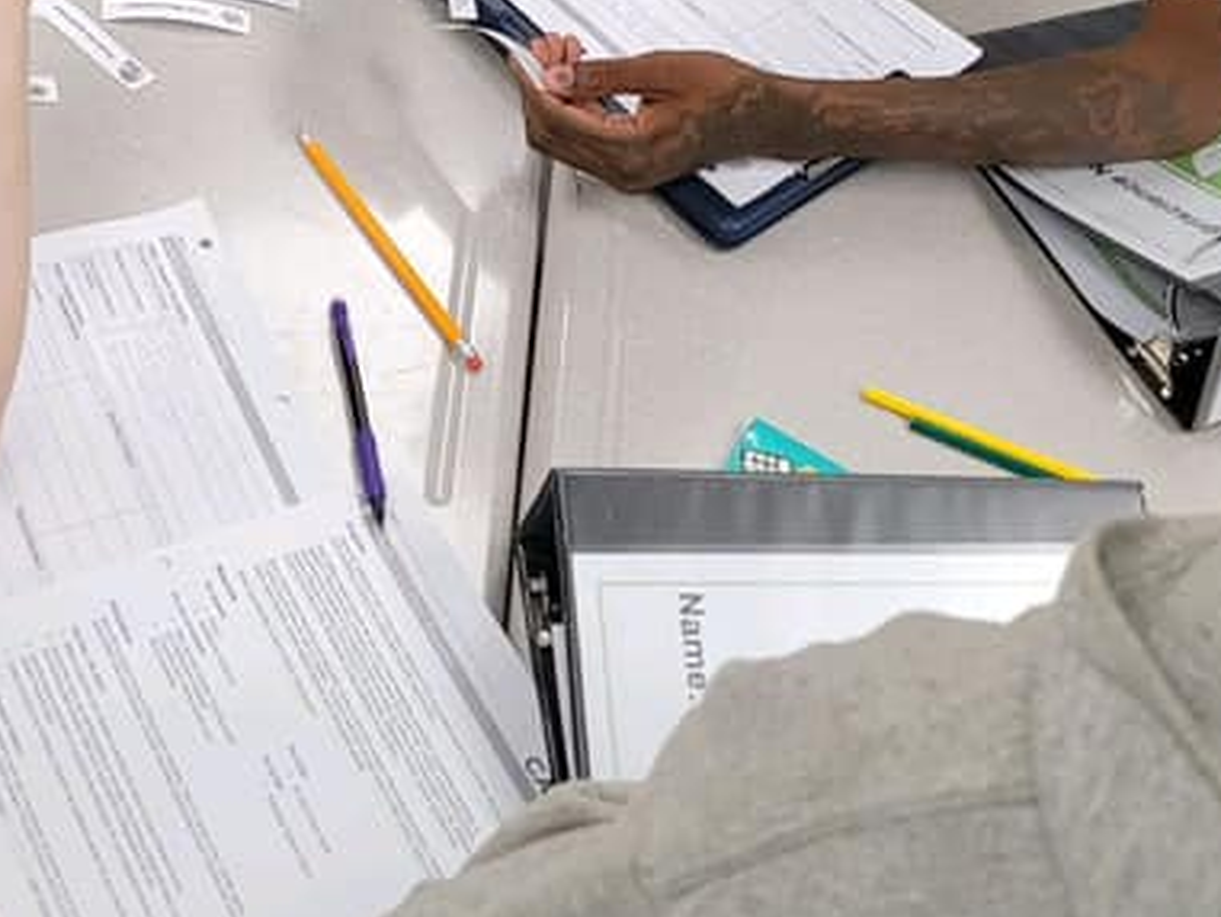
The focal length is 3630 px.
Input: Looking at this photo, what's the depth of the black binder seen at (757, 521)?
1: 3.3 feet
2: 5.0 feet
Output: 2
